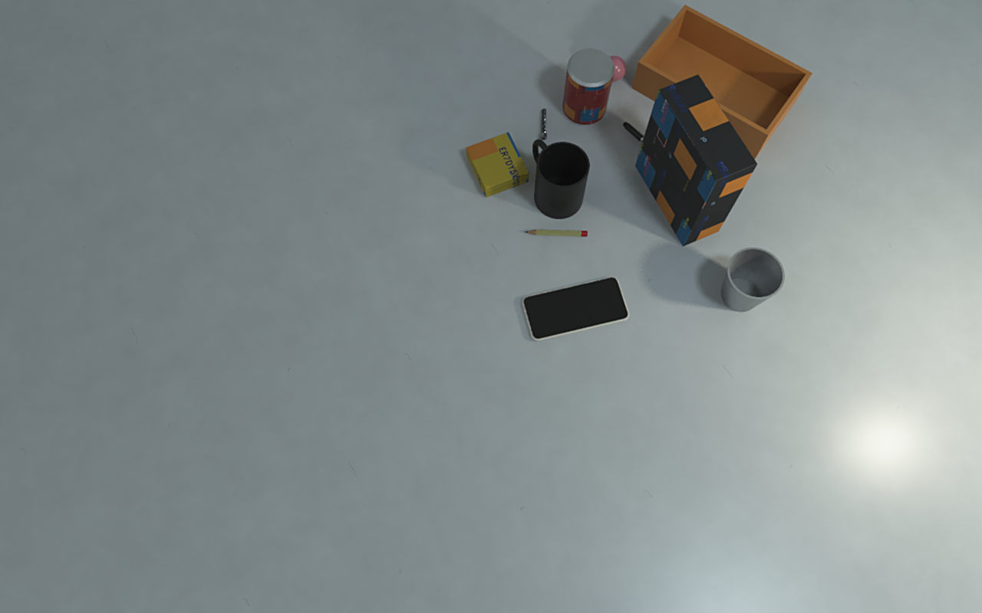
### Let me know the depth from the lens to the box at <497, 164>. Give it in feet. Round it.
4

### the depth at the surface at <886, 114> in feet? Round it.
4

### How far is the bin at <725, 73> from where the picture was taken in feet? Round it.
4

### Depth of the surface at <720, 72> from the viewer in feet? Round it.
4

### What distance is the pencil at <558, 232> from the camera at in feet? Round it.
4

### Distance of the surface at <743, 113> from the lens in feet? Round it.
4

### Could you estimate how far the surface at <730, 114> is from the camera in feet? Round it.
4

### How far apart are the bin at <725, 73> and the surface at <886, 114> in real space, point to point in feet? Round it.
1

